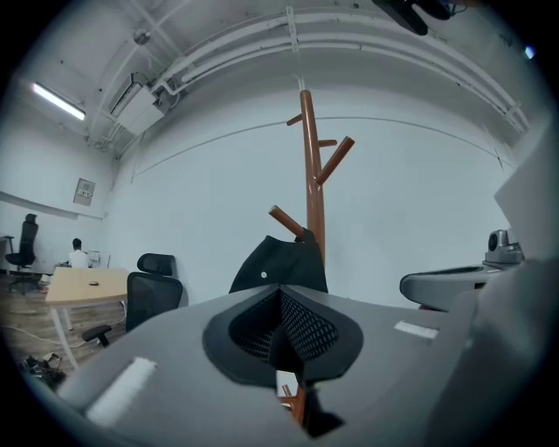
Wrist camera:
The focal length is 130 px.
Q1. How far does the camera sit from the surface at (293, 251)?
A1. About 0.168 metres.

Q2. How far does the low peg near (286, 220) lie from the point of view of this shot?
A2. I'd say 0.186 metres.

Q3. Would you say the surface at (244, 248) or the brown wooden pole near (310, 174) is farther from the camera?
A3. The surface at (244, 248) is the farther one.

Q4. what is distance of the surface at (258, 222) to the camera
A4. 0.754 metres from the camera.

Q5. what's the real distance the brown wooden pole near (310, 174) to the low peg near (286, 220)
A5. Around 0.108 metres, point to point.

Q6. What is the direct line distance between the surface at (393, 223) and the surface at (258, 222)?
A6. Looks like 0.751 metres.

